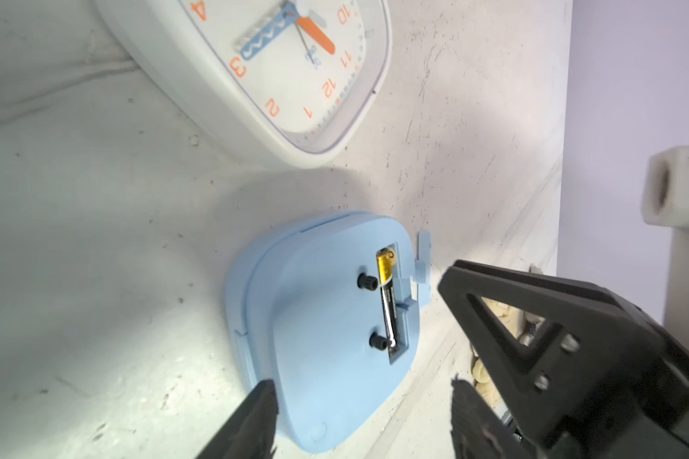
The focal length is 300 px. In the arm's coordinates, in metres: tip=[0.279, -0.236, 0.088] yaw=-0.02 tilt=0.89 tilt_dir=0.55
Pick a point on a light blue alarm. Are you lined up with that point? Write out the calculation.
Light blue alarm: at (308, 319)
Where the gripper would land if lowered vertically: (309, 364)
Gap right in the image ≈ -0.001 m
Gap up in the image ≈ 0.017 m
Image right, in the arm's axes = (cos(yaw), sin(yaw)) = (cos(-0.02), sin(-0.02)) = (1.000, -0.020)
Image up, in the arm's axes = (-sin(yaw), cos(yaw)) = (0.020, 1.000)
Move = gap right × image right + gap up × image up = -0.001 × (1.000, -0.020) + 0.017 × (0.020, 1.000) = (-0.001, 0.017) m
Target = tip + move = (0.279, -0.236) + (-0.001, 0.017) = (0.278, -0.219) m
Distance to move = √((-0.001)² + 0.017²) = 0.017 m
Lined up (within 0.02 m)? 0.017 < 0.02, so yes
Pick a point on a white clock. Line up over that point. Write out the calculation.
White clock: at (263, 46)
Where the gripper would land if lowered vertically: (309, 364)
Gap right in the image ≈ -0.017 m
Gap up in the image ≈ 0.108 m
Image right, in the arm's axes = (cos(yaw), sin(yaw)) = (cos(-0.02), sin(-0.02)) = (1.000, -0.020)
Image up, in the arm's axes = (-sin(yaw), cos(yaw)) = (0.020, 1.000)
Move = gap right × image right + gap up × image up = -0.017 × (1.000, -0.020) + 0.108 × (0.020, 1.000) = (-0.015, 0.108) m
Target = tip + move = (0.279, -0.236) + (-0.015, 0.108) = (0.264, -0.128) m
Distance to move = √((-0.015)² + 0.108²) = 0.109 m
Lined up before the move (within 0.02 m)? 0.109 ≥ 0.02, so no
